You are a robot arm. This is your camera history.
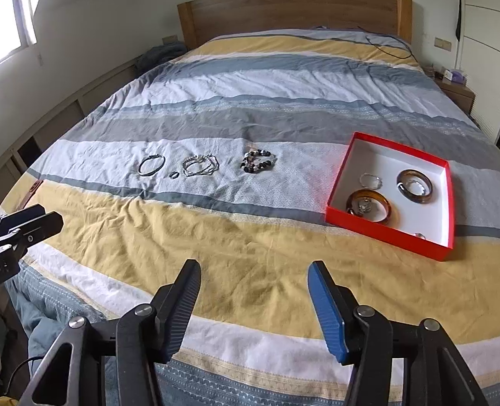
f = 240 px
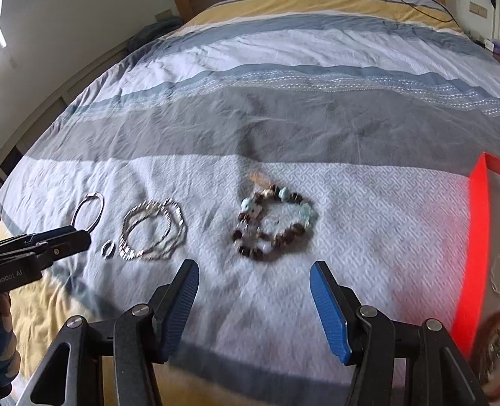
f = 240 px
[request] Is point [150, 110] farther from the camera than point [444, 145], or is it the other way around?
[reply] point [150, 110]
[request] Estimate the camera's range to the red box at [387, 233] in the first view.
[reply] 28.2 centimetres
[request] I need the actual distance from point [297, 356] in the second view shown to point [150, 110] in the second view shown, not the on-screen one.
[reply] 45.1 centimetres
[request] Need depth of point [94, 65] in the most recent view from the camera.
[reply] 119.6 centimetres
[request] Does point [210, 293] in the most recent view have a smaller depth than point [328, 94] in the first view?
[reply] yes
